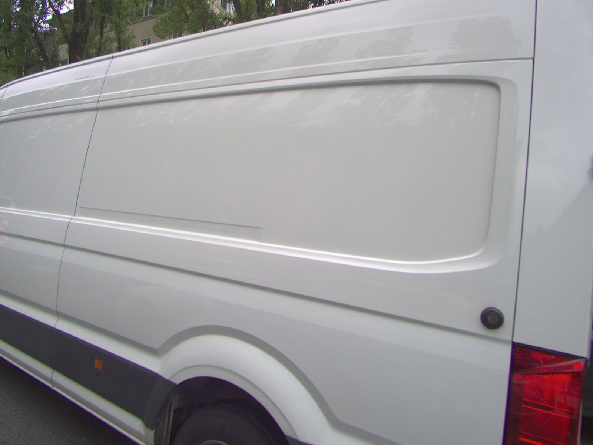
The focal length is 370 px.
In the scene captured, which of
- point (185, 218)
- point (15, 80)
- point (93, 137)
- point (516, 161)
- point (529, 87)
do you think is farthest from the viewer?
point (15, 80)

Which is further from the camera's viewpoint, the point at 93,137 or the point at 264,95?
the point at 93,137

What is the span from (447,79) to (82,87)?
8.09 feet

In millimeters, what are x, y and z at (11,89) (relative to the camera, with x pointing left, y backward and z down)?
(2477, -3135, -1112)

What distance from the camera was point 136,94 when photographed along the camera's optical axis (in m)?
2.23

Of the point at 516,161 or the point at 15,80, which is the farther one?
the point at 15,80

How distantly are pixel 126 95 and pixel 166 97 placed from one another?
1.26 feet

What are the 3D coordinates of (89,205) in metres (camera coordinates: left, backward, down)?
(1.30, -2.27, -0.10)

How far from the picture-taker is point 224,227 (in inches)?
58.4

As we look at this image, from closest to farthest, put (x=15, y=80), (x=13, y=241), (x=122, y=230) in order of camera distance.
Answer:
1. (x=122, y=230)
2. (x=13, y=241)
3. (x=15, y=80)

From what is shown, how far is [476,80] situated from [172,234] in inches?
53.1

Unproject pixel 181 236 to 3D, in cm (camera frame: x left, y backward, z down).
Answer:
(59, -186, 7)

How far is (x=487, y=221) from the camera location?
3.48 ft

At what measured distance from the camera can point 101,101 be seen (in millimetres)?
2363

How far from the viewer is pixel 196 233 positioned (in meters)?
1.67

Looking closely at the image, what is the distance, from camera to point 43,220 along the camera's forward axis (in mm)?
2452

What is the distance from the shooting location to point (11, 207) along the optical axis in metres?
2.74

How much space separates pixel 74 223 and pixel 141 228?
0.65 meters

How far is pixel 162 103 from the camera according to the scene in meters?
2.07

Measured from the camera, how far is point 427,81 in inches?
43.7

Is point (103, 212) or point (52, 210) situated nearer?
point (103, 212)

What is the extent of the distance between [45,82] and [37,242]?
4.16 feet

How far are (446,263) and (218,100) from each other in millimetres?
1192
